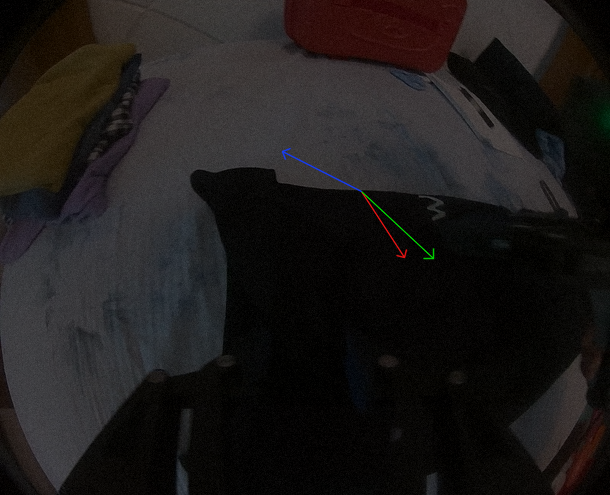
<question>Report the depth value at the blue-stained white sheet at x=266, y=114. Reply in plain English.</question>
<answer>Its depth is about 8.0 inches.</answer>
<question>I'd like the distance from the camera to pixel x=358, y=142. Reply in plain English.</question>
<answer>Estimated at 7.9 inches.</answer>
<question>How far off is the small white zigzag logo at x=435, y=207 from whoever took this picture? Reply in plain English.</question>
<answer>About 6.4 inches from the camera.</answer>
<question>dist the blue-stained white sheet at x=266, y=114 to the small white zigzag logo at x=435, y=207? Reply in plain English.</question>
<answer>It comes to 7.2 inches.</answer>
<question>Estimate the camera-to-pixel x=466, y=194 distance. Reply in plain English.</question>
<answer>It's about 7.7 inches away.</answer>
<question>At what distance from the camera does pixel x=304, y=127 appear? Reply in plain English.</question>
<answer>Pixel x=304, y=127 sits about 7.9 inches away.</answer>
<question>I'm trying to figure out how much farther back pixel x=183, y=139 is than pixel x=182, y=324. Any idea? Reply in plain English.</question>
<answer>Roughly 2.1 inches.</answer>
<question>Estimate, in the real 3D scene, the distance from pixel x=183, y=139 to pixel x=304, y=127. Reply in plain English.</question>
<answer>Just about 4.7 inches.</answer>
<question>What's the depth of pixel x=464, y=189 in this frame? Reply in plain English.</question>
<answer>Around 7.8 inches.</answer>
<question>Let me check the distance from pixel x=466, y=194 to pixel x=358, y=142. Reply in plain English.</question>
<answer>Around 4.9 inches, point to point.</answer>
